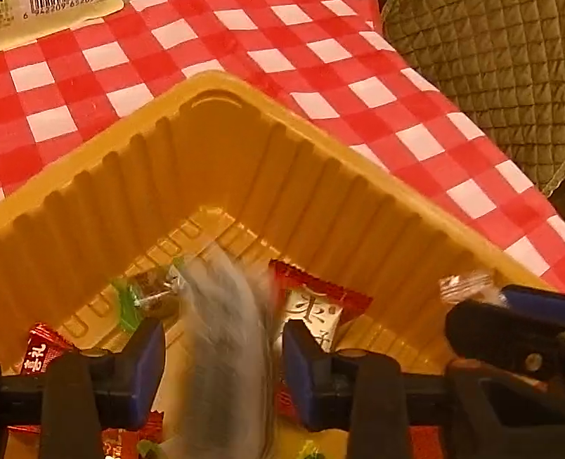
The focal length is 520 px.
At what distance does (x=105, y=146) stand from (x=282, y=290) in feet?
0.335

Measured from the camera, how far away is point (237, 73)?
14.19 inches

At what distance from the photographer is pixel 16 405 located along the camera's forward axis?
0.279 ft

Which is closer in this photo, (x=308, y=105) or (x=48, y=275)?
(x=48, y=275)

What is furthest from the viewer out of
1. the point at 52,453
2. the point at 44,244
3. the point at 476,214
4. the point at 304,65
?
the point at 304,65

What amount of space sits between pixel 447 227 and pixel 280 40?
0.241 metres

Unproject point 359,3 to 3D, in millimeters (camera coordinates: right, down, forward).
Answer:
(79, -220, 479)

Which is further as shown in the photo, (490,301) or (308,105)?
(308,105)

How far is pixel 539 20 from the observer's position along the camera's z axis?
640 mm

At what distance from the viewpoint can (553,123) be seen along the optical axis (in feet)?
2.250

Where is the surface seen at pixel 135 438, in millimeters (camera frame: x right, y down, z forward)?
(-56, 83, 190)

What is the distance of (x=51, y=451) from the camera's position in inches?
2.52

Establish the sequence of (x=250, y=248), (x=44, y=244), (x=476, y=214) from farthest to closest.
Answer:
(x=476, y=214) > (x=250, y=248) > (x=44, y=244)

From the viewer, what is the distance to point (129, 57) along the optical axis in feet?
1.171

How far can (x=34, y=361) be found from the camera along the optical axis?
0.200 meters

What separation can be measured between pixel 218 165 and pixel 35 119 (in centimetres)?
13.2

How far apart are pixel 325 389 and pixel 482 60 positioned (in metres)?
0.765

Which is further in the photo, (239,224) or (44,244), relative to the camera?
(239,224)

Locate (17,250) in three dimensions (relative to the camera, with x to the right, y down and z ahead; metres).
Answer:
(-0.106, 0.009, 0.193)

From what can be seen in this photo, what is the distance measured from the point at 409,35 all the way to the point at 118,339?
2.441ft

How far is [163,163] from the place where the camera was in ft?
0.813

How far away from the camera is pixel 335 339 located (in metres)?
0.238

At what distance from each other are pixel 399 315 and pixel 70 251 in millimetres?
161
